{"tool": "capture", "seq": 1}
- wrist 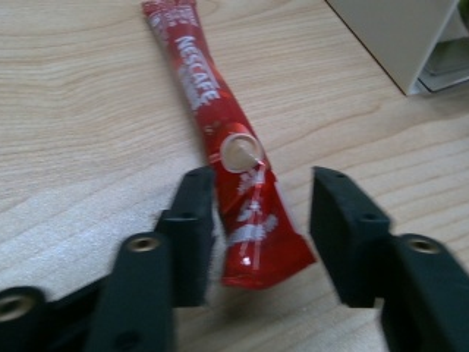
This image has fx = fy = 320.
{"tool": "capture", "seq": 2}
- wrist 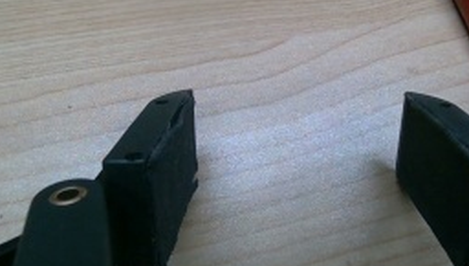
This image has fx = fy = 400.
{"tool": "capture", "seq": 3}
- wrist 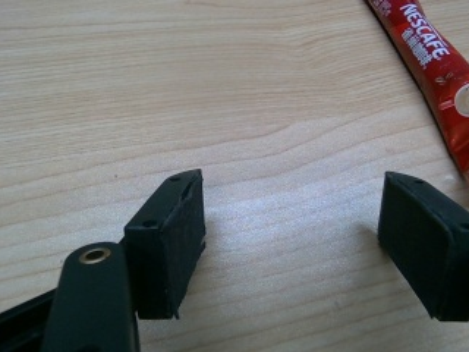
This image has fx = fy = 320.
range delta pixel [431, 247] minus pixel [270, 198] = -5.0 cm
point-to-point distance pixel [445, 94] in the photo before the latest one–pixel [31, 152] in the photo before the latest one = 12.4 cm
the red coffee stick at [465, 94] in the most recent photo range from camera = 11.6 cm
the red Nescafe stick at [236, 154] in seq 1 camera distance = 11.2 cm
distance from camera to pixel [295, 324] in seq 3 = 9.4 cm
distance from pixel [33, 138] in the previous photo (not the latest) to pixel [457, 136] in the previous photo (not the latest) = 10.9 cm
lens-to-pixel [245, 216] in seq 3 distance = 11.3 cm
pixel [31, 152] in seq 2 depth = 11.7 cm
